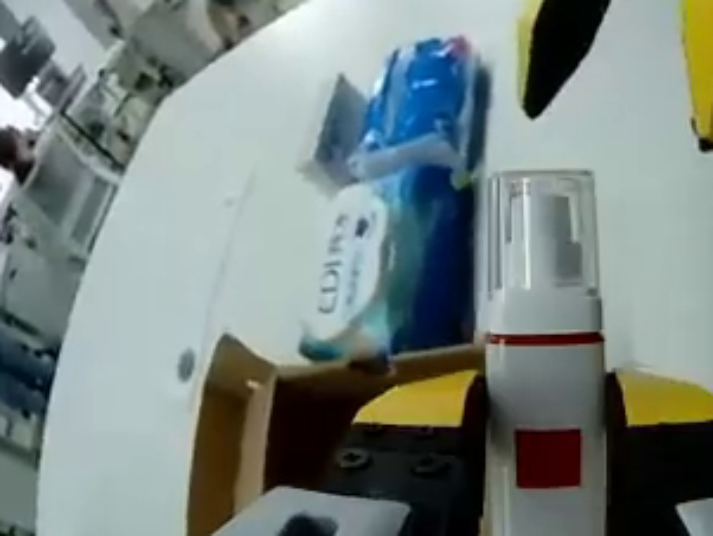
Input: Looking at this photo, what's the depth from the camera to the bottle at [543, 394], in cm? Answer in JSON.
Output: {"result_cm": 10.9}
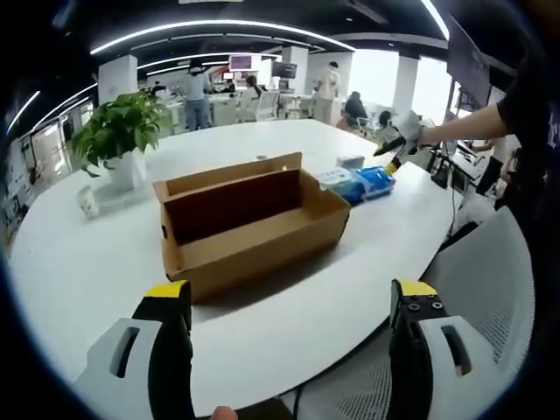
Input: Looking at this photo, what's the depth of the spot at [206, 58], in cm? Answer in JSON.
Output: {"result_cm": 447.3}
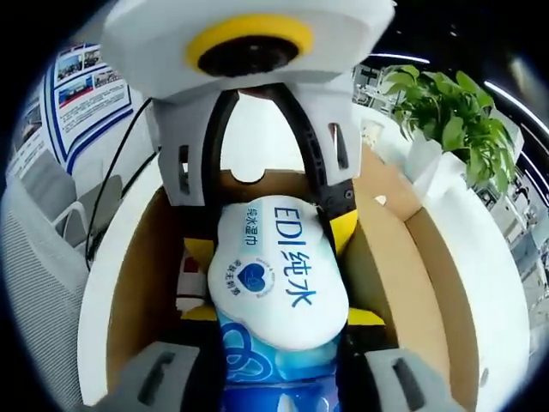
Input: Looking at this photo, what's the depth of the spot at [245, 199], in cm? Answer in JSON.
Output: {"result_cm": 15.8}
